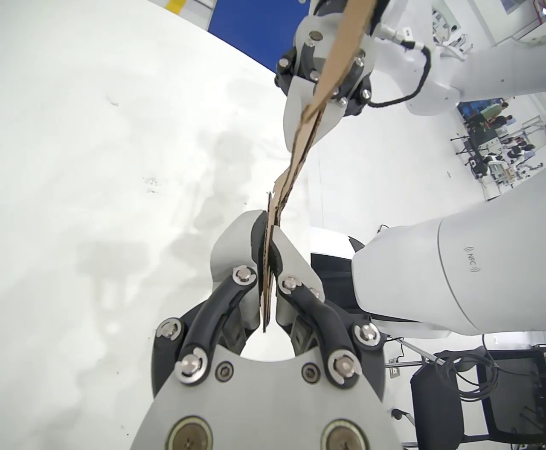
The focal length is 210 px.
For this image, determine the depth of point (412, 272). ~34.7 centimeters.
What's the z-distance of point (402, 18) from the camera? ~20.1 centimeters.
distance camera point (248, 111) ~41.3 centimeters.
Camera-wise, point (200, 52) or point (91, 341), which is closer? Point (91, 341).
